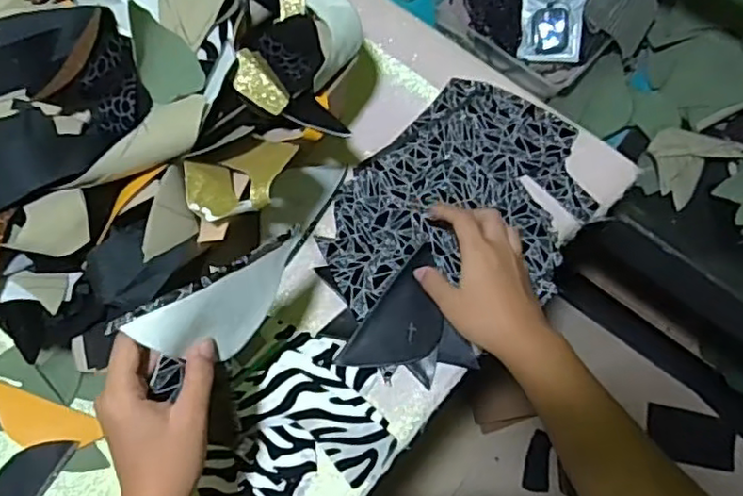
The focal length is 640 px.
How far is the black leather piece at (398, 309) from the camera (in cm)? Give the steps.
Opposite edges: (429, 244), (338, 363)
Actual size ≈ 13.2 cm
Size in pixels = √((429 − 338)² + (363 − 244)²) = 150 px
Depth = focal length × actual size ÷ size in pixels = 640 × 13.2 ÷ 150 = 56.3 cm
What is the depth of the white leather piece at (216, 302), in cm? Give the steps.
Opposite edges: (123, 334), (302, 239)
Actual size ≈ 13.6 cm
Size in pixels = √((302 − 123)² + (334 − 239)²) = 203 px
Depth = focal length × actual size ÷ size in pixels = 640 × 13.6 ÷ 203 = 42.9 cm
